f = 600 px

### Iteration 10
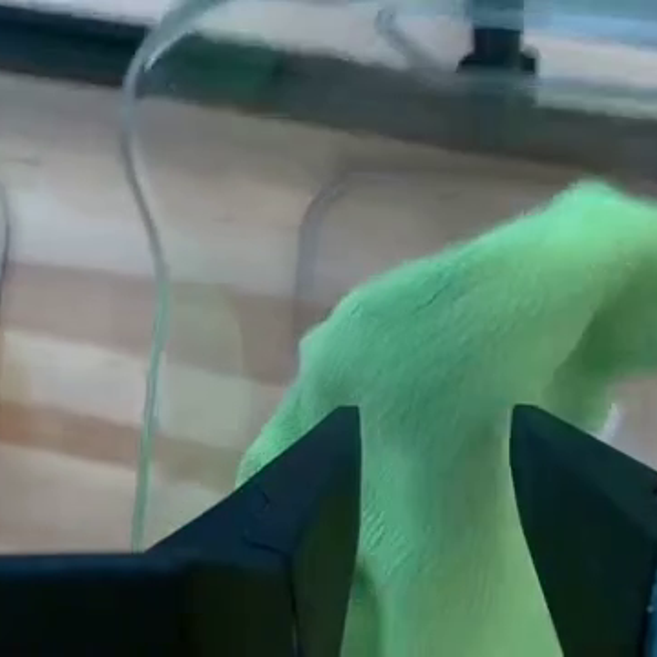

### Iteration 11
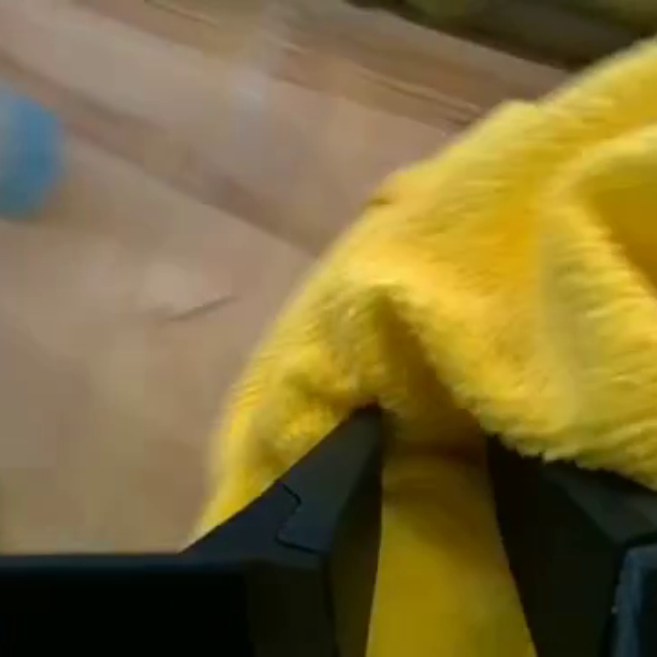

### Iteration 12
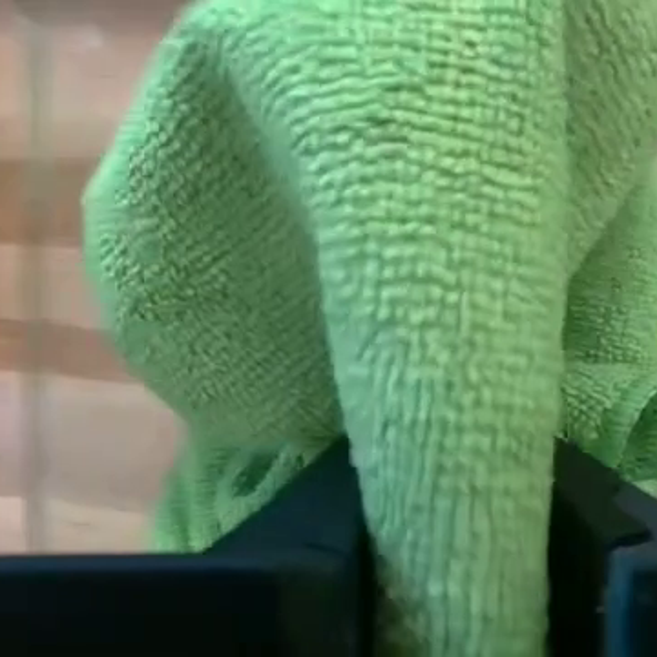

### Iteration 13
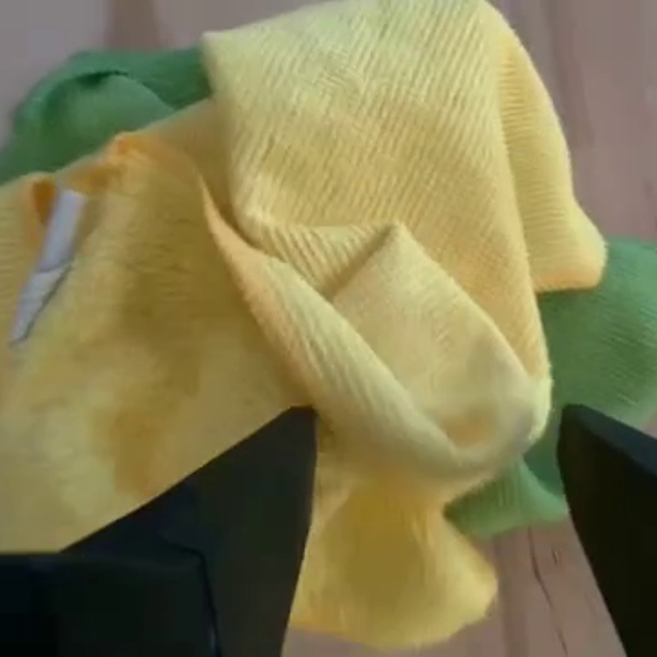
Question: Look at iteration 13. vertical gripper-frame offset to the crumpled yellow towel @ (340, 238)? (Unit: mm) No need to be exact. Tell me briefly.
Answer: Target offset 31 millimeters up.

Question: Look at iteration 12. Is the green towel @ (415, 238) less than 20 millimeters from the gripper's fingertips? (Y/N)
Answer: N

